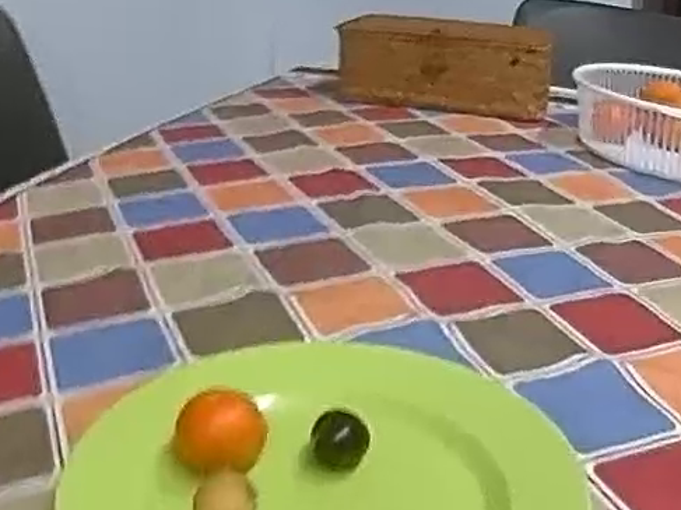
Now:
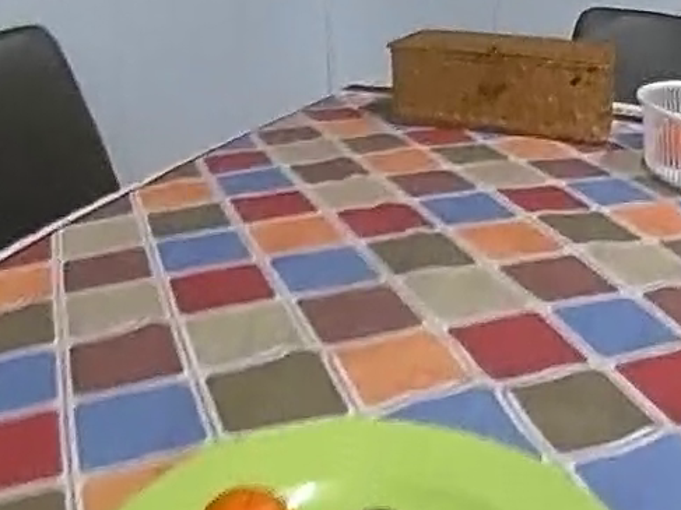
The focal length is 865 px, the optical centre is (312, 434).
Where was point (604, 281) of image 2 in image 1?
[540, 237]
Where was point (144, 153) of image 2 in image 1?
[93, 130]
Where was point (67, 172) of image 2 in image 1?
[21, 147]
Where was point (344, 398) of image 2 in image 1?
[301, 329]
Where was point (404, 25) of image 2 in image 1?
[351, 10]
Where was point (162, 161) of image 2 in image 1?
[119, 133]
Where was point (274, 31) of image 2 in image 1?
[221, 18]
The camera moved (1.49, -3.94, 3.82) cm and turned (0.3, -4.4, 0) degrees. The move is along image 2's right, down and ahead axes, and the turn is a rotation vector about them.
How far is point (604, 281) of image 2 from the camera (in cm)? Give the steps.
In image 1: (540, 237)
Lens distortion: too large to triangulate
Estimated depth: about 58.0 cm
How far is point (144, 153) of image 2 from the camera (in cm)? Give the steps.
In image 1: (93, 130)
Lens distortion: too large to triangulate
Estimated depth: about 152.1 cm
